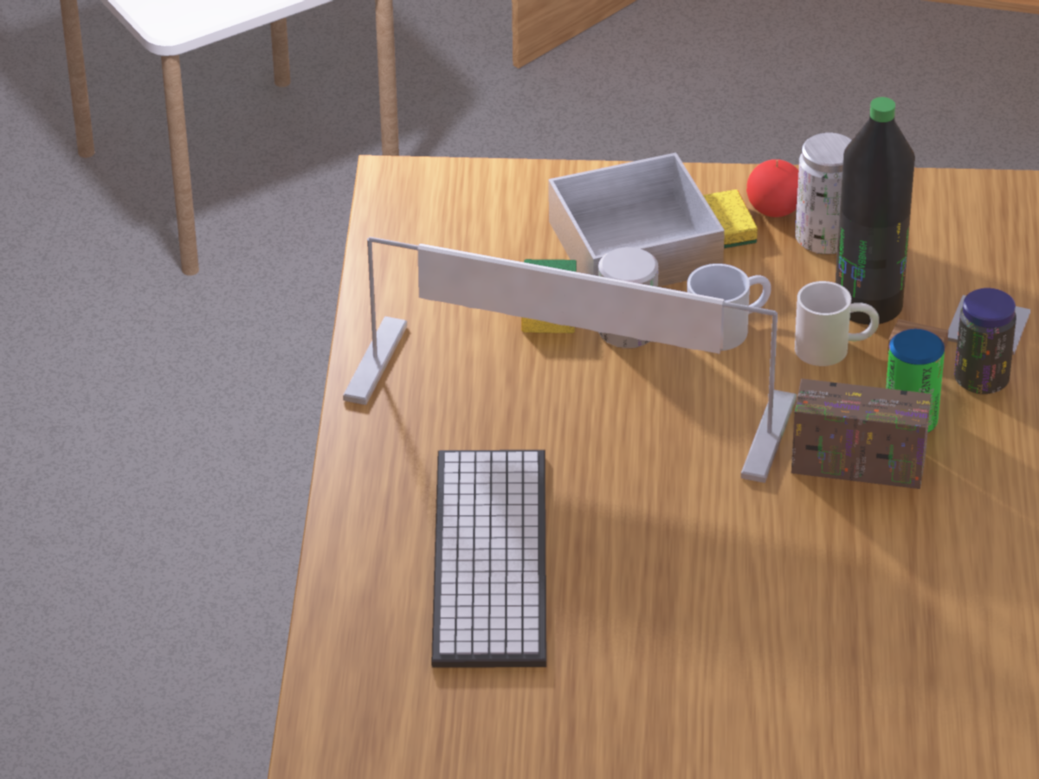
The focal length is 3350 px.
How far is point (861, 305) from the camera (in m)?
4.153
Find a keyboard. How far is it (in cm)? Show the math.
Location: (490, 560)
Edges: (435, 558), (545, 558)
Span in pixels = 545 - 435 = 110 px
Actual span ≈ 12.9 cm
Depth = focal length · actual span / span in pixels = 3350 · 12.9 / 110 = 392.9 cm
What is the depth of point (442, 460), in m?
4.031
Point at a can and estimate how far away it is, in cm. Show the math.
Location: (917, 366)
Edges: (887, 377), (941, 382)
Span in pixels = √((941 - 887)² + (382 - 377)²) = 54 px
Actual span ≈ 6.5 cm
Depth = focal length · actual span / span in pixels = 3350 · 6.5 / 54 = 403.2 cm
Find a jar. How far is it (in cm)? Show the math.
Location: (985, 341)
Edges: (980, 393), (990, 289)
Span in pixels = √((990 - 980)² + (393 - 289)²) = 104 px
Actual span ≈ 13.1 cm
Depth = focal length · actual span / span in pixels = 3350 · 13.1 / 104 = 422.0 cm
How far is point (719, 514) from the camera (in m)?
3.974
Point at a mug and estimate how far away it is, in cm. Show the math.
Location: (827, 323)
Edges: (796, 322), (877, 326)
Span in pixels = √((877 - 796)² + (326 - 322)²) = 81 px
Actual span ≈ 10.6 cm
Depth = focal length · actual span / span in pixels = 3350 · 10.6 / 81 = 438.4 cm
